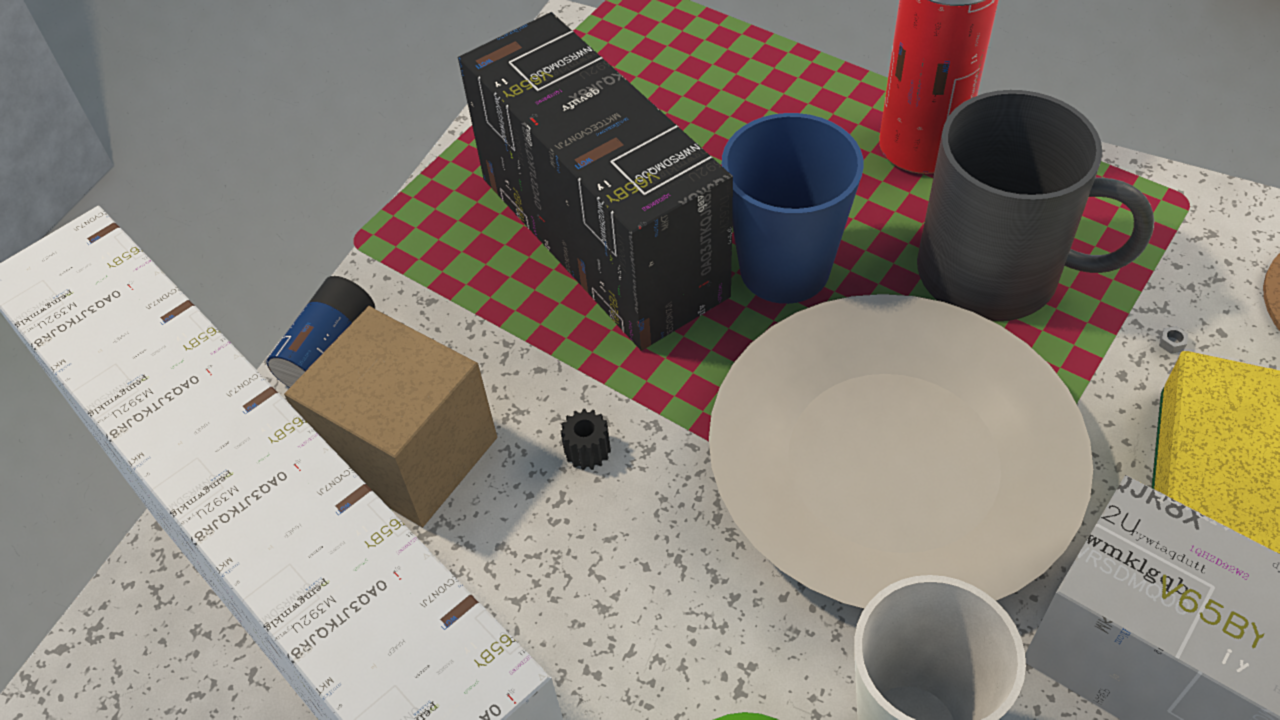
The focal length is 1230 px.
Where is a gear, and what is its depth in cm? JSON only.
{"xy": [585, 439], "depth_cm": 63.3}
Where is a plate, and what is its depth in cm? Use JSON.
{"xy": [899, 449], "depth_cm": 64.1}
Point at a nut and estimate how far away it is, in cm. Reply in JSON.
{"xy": [1176, 335], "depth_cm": 67.7}
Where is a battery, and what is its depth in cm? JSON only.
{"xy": [318, 327], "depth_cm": 67.2}
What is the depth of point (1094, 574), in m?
0.519
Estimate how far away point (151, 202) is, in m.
2.102
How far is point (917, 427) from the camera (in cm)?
64.8
